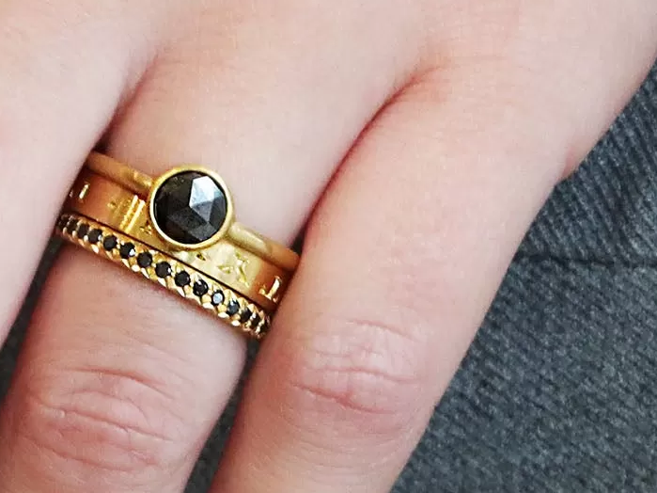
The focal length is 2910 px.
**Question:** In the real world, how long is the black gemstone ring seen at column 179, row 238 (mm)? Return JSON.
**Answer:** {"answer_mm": 20}

